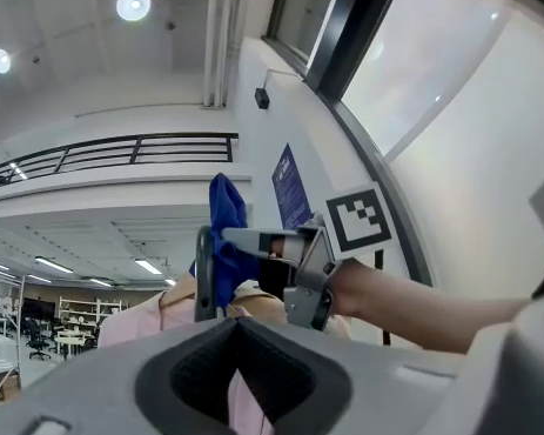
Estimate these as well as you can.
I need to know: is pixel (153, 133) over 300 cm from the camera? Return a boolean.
False
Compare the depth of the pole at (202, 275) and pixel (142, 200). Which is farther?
Pixel (142, 200).
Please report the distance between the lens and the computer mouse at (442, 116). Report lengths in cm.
Computer mouse not found.
